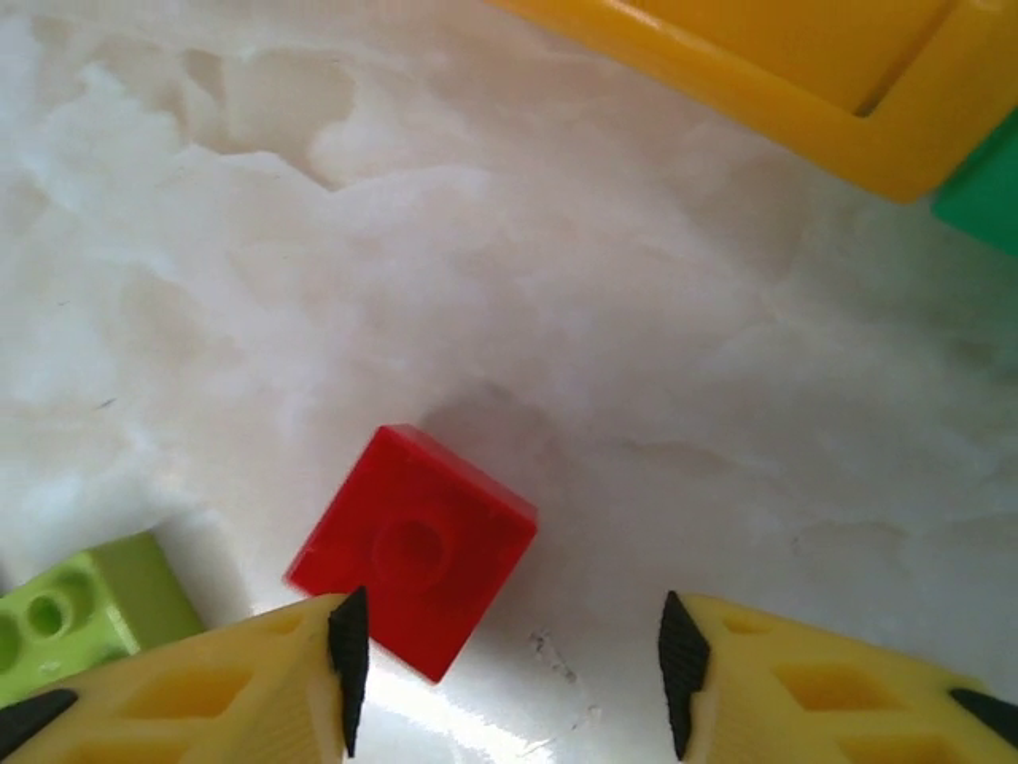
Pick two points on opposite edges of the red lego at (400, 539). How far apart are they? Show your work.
True size ≈ 3.2 cm
Edge pixels: (335, 496), (491, 599)
Size in the image = √((491 − 335)² + (599 − 496)²) = 187 px
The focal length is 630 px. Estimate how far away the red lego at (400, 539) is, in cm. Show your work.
Distance = focal length × true size / size in the image = 630 × 3.2 / 187 = 10.8 cm
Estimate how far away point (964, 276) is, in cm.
12.3
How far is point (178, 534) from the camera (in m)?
0.131
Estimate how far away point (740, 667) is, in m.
0.067
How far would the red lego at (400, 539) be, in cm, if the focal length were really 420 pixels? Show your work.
Distance = focal length × true size / size in the image = 420 × 3.2 / 187 = 7.2 cm
